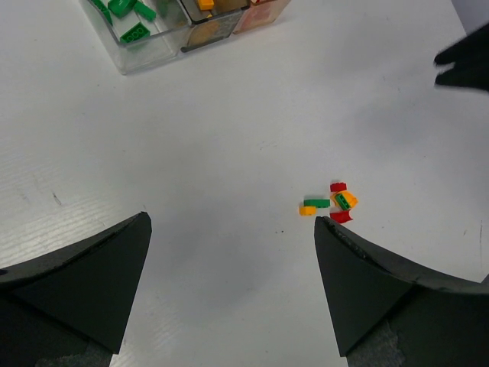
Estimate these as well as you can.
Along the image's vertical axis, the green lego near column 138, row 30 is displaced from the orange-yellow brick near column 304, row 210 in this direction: up.
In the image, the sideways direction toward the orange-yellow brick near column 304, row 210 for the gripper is right.
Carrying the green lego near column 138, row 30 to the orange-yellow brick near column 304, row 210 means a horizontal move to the right in the frame.
